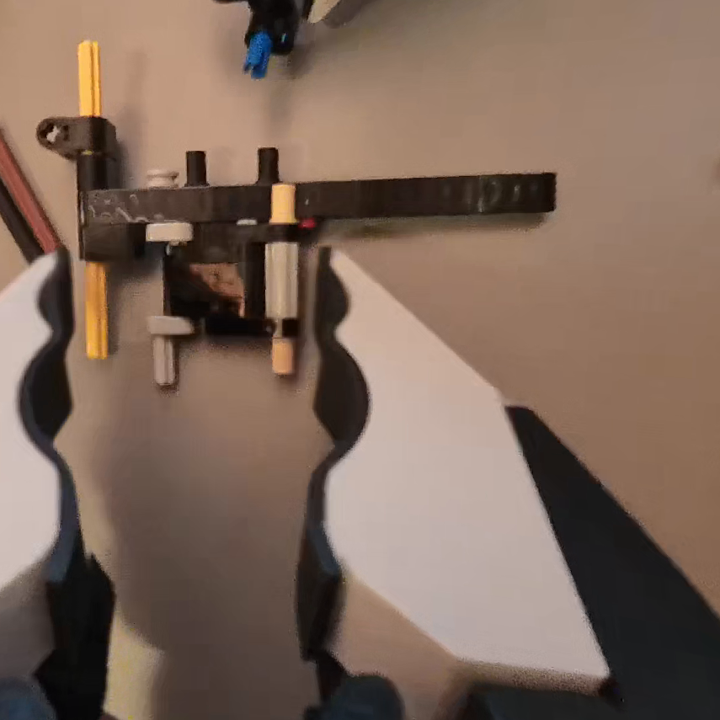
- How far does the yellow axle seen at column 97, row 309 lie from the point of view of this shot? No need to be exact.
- approx. 15 cm
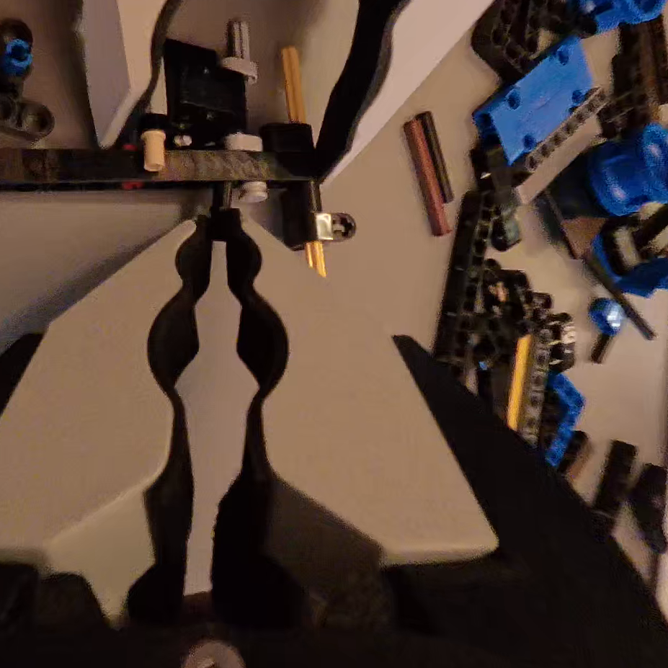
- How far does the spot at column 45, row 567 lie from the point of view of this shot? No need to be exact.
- approx. 6 cm
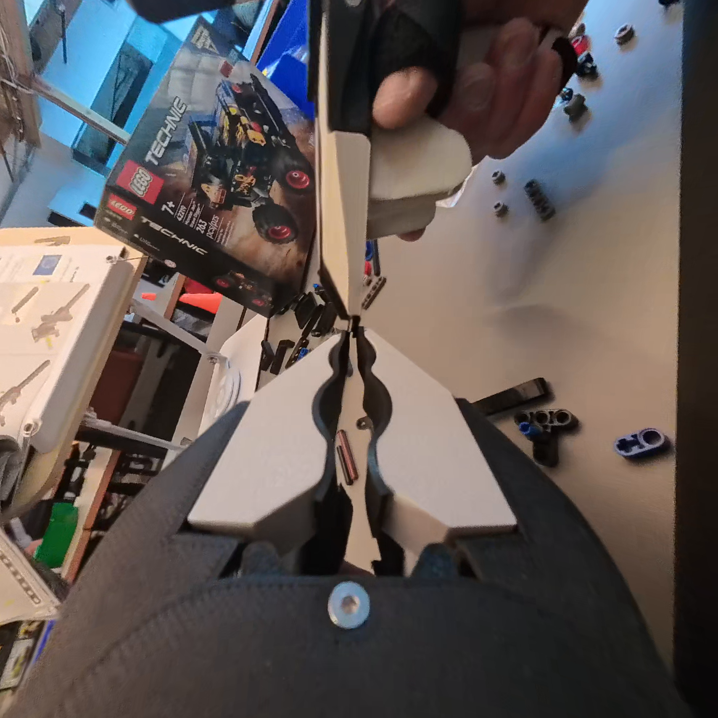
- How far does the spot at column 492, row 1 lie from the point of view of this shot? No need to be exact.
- approx. 14 cm
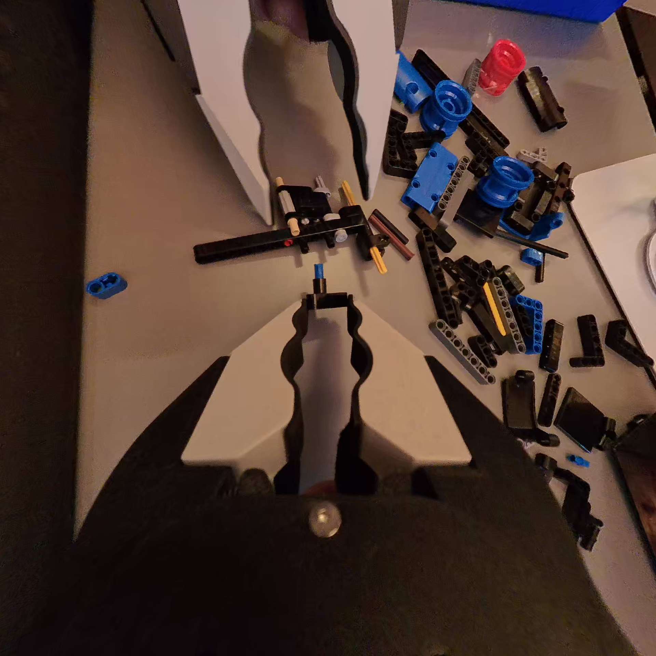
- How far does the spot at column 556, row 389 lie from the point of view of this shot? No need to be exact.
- approx. 19 cm
